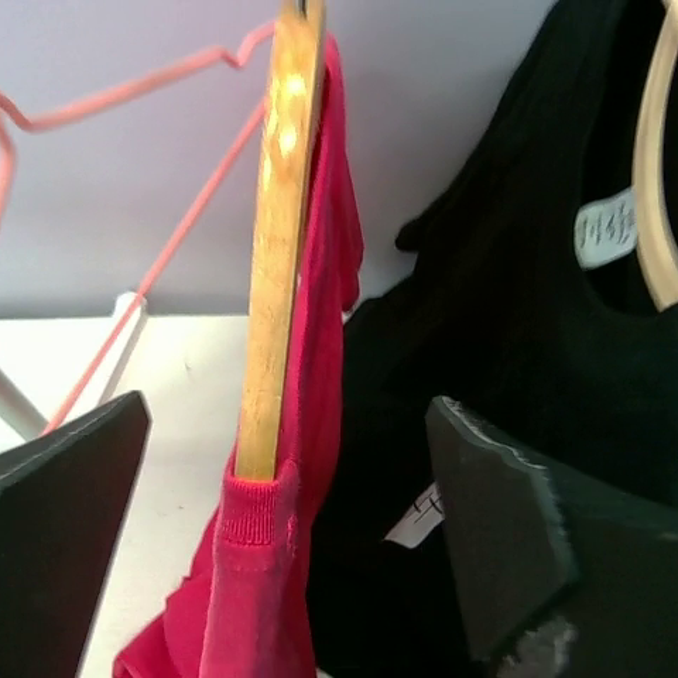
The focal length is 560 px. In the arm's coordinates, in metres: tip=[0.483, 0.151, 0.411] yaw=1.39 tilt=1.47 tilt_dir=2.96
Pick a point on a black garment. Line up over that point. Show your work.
Black garment: pixel (627, 391)
Where the gripper would land: (286, 408)
Error right in the picture: about 0.093 m
Error up in the picture: about 0.006 m
Picture right, in the arm's axes = (cos(yaw), sin(yaw)) = (cos(1.39), sin(1.39)) = (0.180, 0.984)
Picture up, in the arm's axes = (-sin(yaw), cos(yaw)) = (-0.984, 0.180)
Move = error right * picture right + error up * picture up = 0.093 * (0.180, 0.984) + 0.006 * (-0.984, 0.180) = (0.011, 0.093) m
New position = tip + move = (0.483, 0.151) + (0.011, 0.093) = (0.494, 0.244) m
Distance to move = sqrt(0.011^2 + 0.093^2) = 0.094 m
Lined up to begin with (within 0.02 m)? 0.094 >= 0.02, so no
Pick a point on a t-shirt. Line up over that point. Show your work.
T-shirt: pixel (235, 622)
Where the gripper would land: (286, 408)
Error right in the picture: about -0.011 m
Error up in the picture: about -0.052 m
Picture right, in the arm's axes = (cos(yaw), sin(yaw)) = (cos(1.39), sin(1.39)) = (0.180, 0.984)
Picture up, in the arm's axes = (-sin(yaw), cos(yaw)) = (-0.984, 0.180)
Move = error right * picture right + error up * picture up = -0.011 * (0.180, 0.984) + (-0.052) * (-0.984, 0.180) = (0.049, -0.020) m
New position = tip + move = (0.483, 0.151) + (0.049, -0.020) = (0.532, 0.131) m
Distance to move = sqrt(0.049^2 + (-0.020)^2) = 0.053 m
Lined up to begin with (within 0.02 m)? 0.053 >= 0.02, so no
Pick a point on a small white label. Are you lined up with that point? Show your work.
Small white label: pixel (606, 222)
Where the gripper would land: (286, 408)
Error right in the picture: about 0.117 m
Error up in the picture: about 0.087 m
Picture right, in the arm's axes = (cos(yaw), sin(yaw)) = (cos(1.39), sin(1.39)) = (0.180, 0.984)
Picture up, in the arm's axes = (-sin(yaw), cos(yaw)) = (-0.984, 0.180)
Move = error right * picture right + error up * picture up = 0.117 * (0.180, 0.984) + 0.087 * (-0.984, 0.180) = (-0.065, 0.131) m
New position = tip + move = (0.483, 0.151) + (-0.065, 0.131) = (0.418, 0.282) m
Distance to move = sqrt((-0.065)^2 + 0.131^2) = 0.146 m
Lined up (within 0.02 m)? 0.146 >= 0.02, so no
